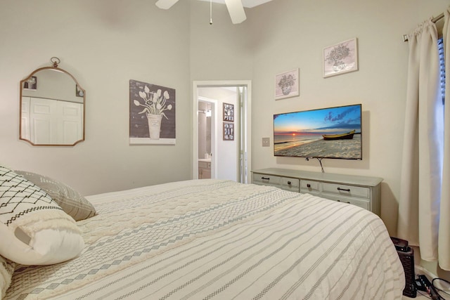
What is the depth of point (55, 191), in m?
0.947
